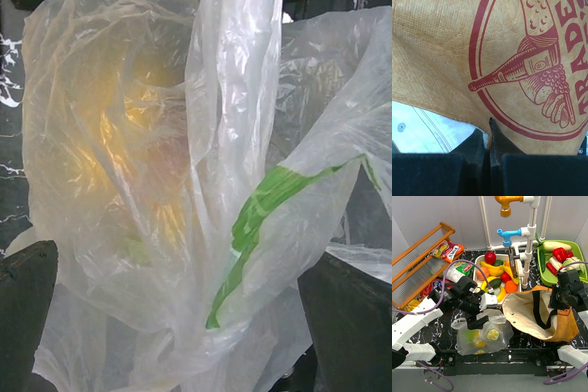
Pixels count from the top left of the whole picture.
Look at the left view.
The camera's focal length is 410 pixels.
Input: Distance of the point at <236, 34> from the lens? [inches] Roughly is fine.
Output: around 5in
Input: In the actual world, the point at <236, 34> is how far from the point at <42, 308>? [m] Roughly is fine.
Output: around 0.10m
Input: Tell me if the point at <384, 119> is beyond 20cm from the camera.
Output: no
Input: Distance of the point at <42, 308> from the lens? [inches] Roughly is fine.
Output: around 5in
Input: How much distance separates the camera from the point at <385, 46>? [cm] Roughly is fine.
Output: around 14cm
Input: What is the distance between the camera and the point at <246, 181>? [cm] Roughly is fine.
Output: around 12cm
